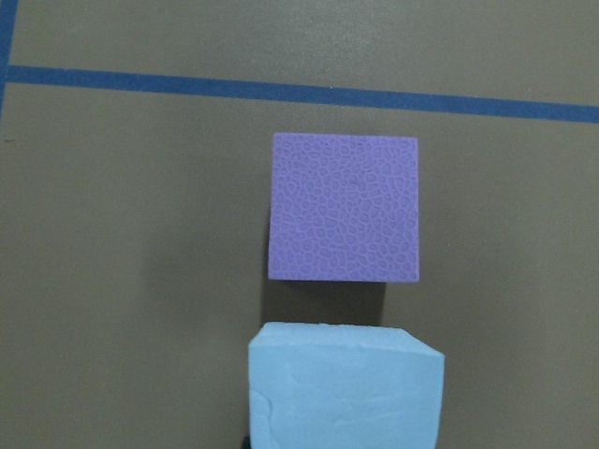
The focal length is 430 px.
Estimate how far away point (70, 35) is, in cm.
24.4
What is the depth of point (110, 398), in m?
0.224
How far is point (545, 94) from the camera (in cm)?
24.7
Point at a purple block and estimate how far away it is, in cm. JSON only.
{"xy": [344, 208], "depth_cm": 17.7}
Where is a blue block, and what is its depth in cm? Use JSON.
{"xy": [344, 386], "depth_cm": 13.6}
